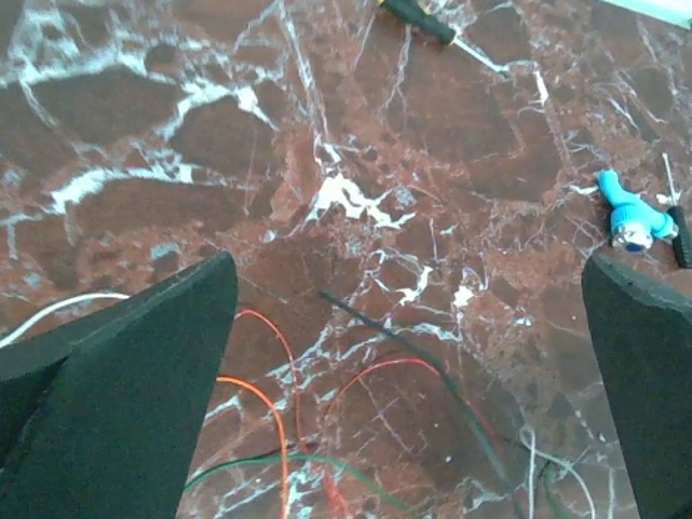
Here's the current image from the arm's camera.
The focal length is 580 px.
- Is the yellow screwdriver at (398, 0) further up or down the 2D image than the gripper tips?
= up
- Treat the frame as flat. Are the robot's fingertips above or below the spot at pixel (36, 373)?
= above
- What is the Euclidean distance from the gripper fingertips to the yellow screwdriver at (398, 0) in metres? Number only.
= 0.416
